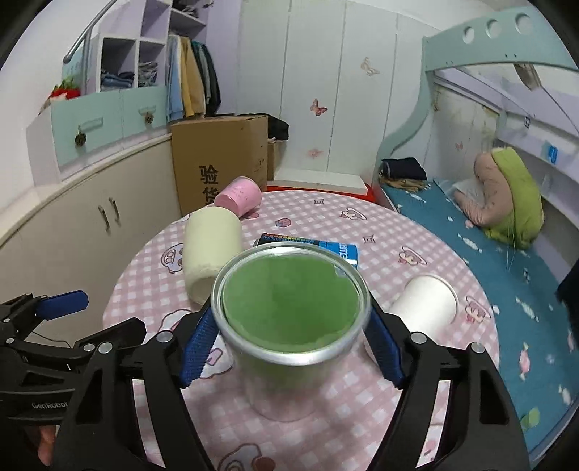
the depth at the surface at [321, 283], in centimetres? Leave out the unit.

10.7

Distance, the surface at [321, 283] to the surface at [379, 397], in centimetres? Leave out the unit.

14.9

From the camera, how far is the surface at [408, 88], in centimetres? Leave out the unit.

122.7

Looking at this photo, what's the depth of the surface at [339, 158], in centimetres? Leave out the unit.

162.8

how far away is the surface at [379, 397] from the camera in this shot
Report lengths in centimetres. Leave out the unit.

15.3

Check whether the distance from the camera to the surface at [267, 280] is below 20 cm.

Yes

